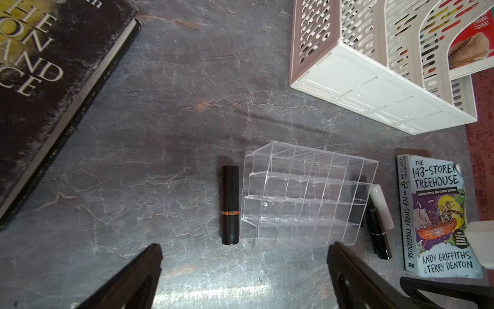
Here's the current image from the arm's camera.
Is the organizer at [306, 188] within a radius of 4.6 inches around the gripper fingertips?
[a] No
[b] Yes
a
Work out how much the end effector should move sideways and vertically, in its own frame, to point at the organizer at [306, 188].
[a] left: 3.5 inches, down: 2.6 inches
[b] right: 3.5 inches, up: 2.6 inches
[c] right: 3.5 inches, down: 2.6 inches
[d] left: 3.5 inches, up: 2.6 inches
c
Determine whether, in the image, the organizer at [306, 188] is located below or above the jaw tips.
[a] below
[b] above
b
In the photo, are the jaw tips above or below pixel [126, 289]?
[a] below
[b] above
b
